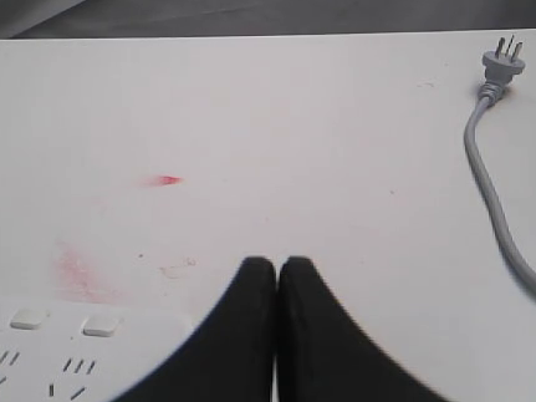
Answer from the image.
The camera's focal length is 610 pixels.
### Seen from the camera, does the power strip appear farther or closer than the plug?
closer

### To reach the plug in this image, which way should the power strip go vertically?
up

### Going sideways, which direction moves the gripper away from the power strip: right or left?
right

